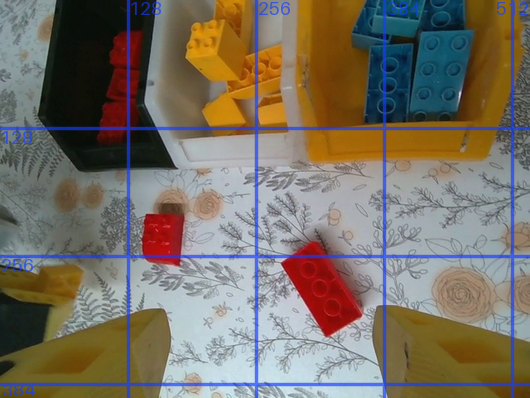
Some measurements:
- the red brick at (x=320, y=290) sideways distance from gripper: 40 millimetres to the right.
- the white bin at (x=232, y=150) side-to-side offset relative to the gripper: 28 millimetres to the left.
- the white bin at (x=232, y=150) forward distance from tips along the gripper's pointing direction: 187 millimetres.
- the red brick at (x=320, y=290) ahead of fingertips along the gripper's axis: 120 millimetres.
